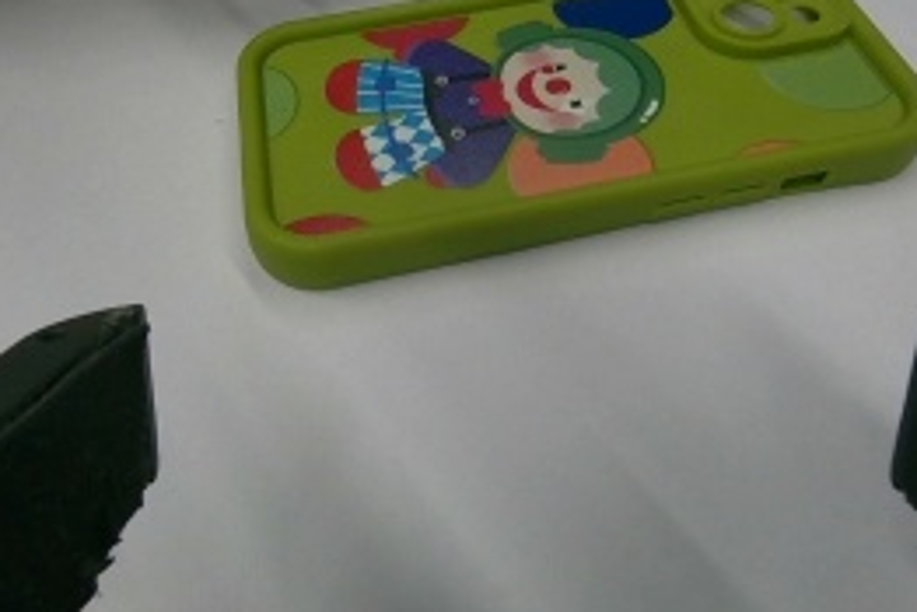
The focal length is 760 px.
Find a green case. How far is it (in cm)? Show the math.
Position in the image: (533, 113)
Edge pixels: (246, 167), (885, 42)
Size in the image = √((885 - 246)² + (167 - 42)²) = 651 px
Physical size ≈ 14.8 cm
Depth = focal length · physical size / size in the image = 760 · 14.8 / 651 = 17.3 cm
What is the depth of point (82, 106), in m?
0.198
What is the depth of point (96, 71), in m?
0.206
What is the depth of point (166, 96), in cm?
19.8
